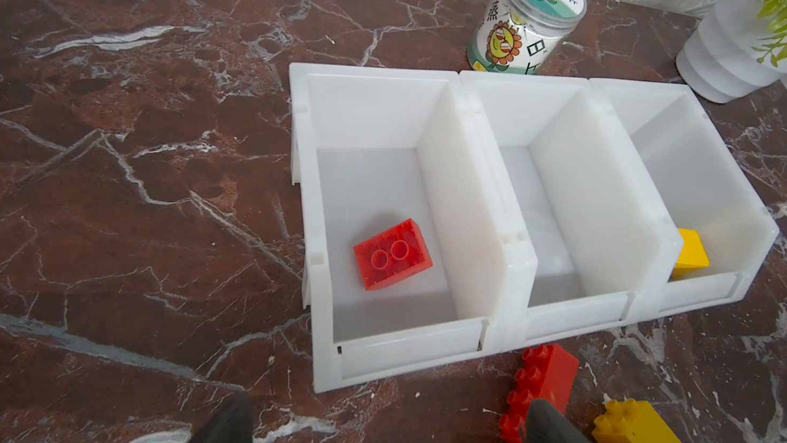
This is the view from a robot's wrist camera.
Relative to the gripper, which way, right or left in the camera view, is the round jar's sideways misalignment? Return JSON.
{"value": "right"}

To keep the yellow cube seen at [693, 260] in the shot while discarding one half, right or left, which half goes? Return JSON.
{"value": "left"}

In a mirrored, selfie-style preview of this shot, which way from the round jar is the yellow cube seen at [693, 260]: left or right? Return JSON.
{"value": "left"}

